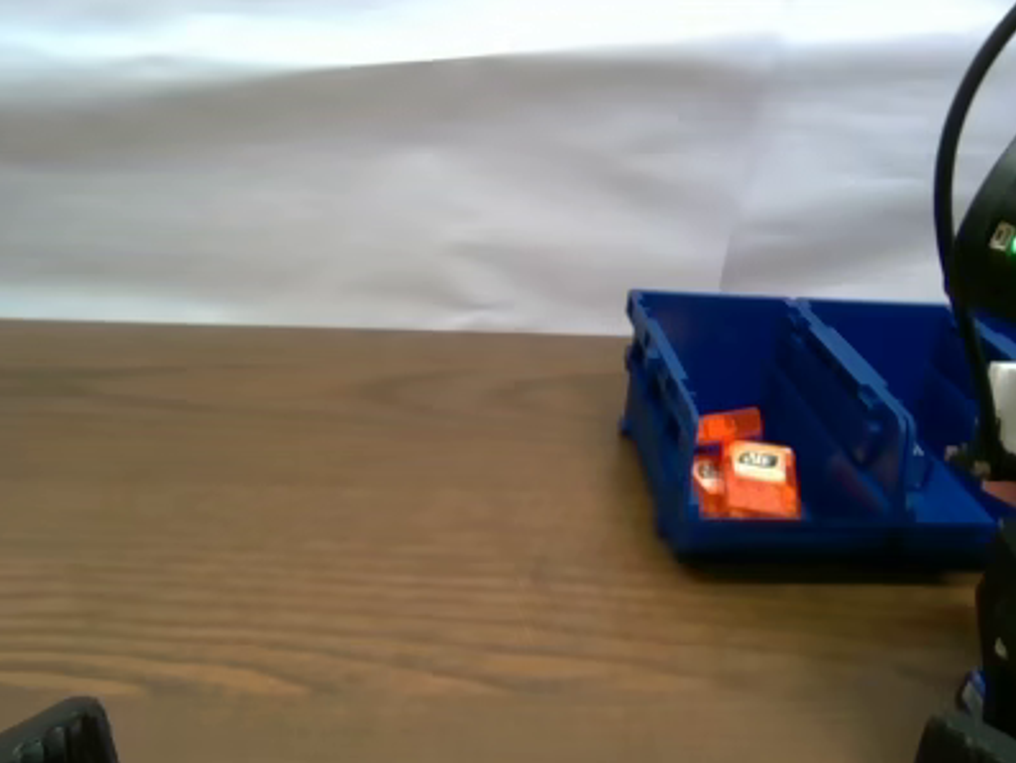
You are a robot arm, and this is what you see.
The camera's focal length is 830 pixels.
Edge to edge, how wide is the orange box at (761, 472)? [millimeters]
35 millimeters

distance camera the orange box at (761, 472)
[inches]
16.2 inches

